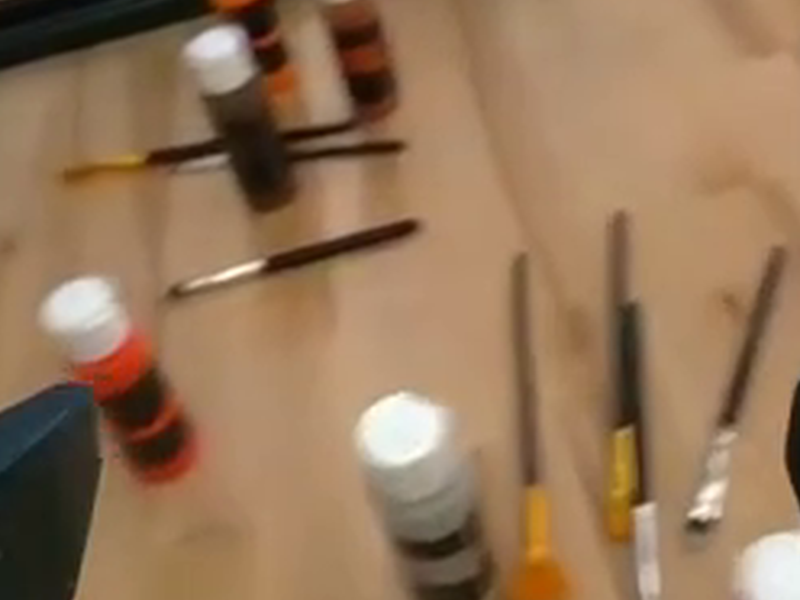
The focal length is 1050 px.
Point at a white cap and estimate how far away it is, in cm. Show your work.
Pixel: (88, 324)
Edge pixels: (62, 287), (115, 348)
Span in the image = sqrt((115 - 62)^2 + (348 - 287)^2) = 81 px
Actual span: about 3.1 cm
Depth = focal length * actual span / span in the image = 1050 * 3.1 / 81 = 40.2 cm
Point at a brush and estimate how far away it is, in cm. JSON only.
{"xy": [540, 588], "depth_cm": 37.5}
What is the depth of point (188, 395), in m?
0.484
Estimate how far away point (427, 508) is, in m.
0.326
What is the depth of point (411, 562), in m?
0.351
